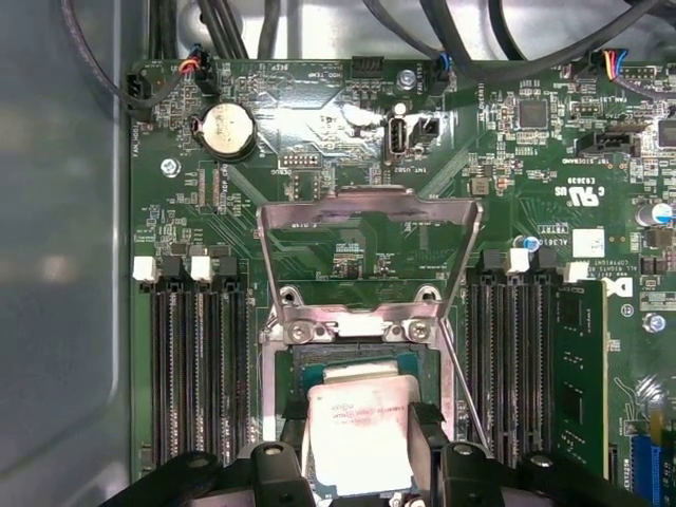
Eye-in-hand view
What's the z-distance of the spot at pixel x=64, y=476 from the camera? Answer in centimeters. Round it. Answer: 13cm.
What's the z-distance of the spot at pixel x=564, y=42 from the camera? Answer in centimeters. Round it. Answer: 19cm.
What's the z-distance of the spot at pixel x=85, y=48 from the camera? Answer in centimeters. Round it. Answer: 13cm.
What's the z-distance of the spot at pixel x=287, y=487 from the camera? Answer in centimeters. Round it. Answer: 9cm.
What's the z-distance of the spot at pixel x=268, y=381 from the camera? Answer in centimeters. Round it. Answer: 17cm.
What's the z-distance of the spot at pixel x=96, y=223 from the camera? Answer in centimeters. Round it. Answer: 15cm.
